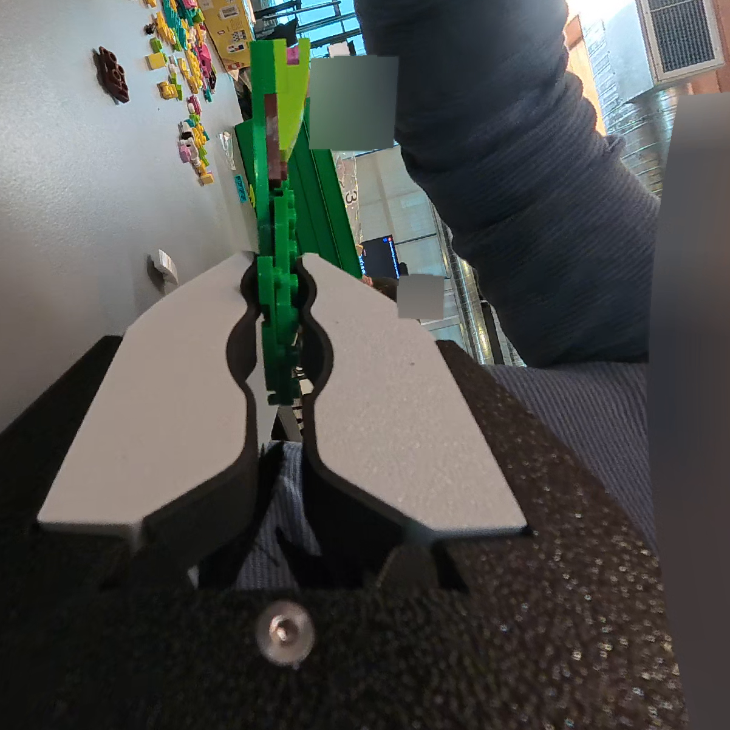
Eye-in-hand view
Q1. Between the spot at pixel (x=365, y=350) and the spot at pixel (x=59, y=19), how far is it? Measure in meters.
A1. Looks like 0.157 m.

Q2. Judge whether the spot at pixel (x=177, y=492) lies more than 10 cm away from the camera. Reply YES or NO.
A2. NO

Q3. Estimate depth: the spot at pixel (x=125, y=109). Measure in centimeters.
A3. Its depth is about 18.7 cm.

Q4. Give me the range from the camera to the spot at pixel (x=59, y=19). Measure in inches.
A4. The spot at pixel (x=59, y=19) sits about 5.3 in away.

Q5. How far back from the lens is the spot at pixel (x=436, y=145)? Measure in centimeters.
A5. It's 33.5 cm away.

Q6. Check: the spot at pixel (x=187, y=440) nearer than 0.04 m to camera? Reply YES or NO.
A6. NO

